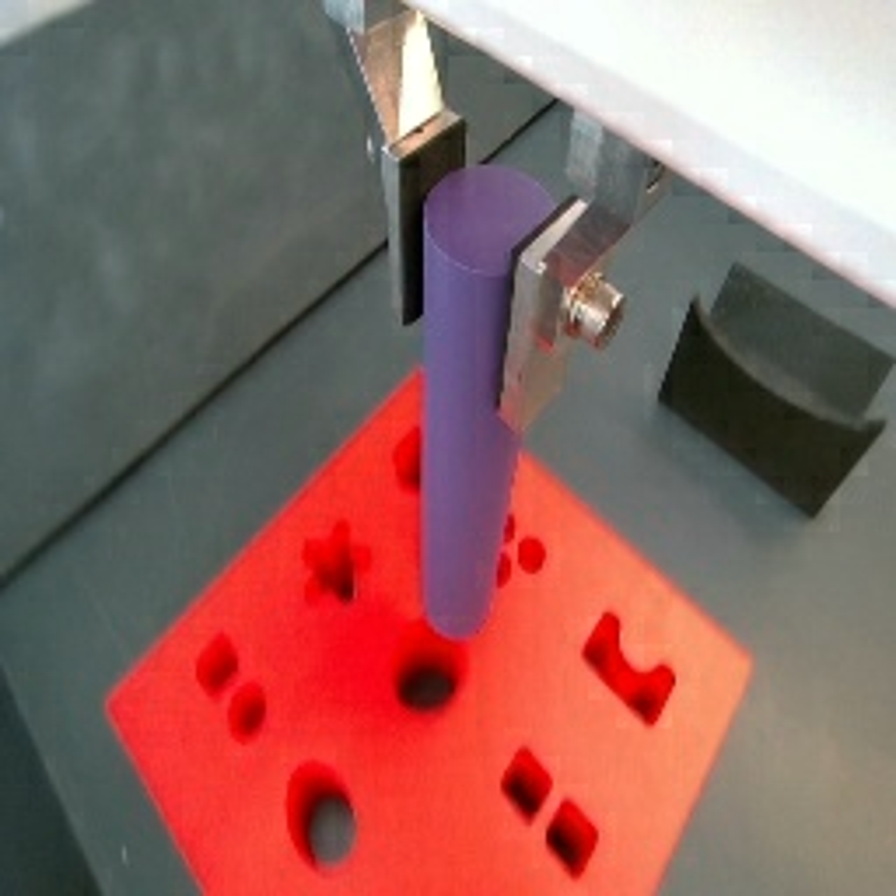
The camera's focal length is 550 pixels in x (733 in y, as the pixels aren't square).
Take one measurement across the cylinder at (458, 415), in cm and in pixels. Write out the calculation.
Physical size ~ 15.4 cm
Edges: (430, 618), (494, 164)
Apparent size = sqrt((494 - 430)**2 + (618 - 164)**2) = 458 px
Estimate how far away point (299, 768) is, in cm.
25.4
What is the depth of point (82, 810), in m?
0.292
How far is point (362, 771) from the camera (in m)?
0.252
